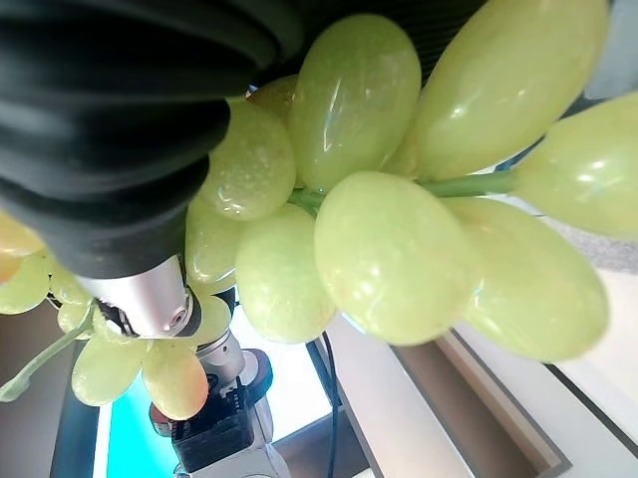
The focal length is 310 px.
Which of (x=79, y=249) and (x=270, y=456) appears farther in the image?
(x=270, y=456)

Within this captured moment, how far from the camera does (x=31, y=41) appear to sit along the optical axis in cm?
3.4

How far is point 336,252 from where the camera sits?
69 millimetres

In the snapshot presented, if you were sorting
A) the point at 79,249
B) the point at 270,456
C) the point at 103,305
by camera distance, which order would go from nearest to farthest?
the point at 79,249, the point at 103,305, the point at 270,456

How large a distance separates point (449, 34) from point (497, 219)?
5.9cm

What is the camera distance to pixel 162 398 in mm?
134

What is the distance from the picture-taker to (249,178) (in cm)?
7.9

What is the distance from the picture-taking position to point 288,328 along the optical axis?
0.09 metres

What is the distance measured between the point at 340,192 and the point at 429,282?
0.092ft

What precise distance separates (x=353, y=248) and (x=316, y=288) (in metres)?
0.02

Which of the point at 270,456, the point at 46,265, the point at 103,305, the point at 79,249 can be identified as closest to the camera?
the point at 79,249

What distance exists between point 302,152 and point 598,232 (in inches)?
2.65

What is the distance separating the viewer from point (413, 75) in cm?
6.9

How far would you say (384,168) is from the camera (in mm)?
85

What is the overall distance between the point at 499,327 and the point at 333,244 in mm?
42

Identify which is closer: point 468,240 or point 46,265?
point 468,240

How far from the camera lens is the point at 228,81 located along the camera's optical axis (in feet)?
0.19

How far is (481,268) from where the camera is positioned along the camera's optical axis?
0.07m

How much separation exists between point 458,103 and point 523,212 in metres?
0.03

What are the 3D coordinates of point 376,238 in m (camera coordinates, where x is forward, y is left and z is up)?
(0.064, -0.015, 0.004)

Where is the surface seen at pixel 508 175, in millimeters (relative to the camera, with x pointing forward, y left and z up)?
(70, -46, 18)

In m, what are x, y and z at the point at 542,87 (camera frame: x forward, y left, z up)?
(0.061, -0.046, 0.033)

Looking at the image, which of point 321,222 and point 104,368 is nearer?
point 321,222
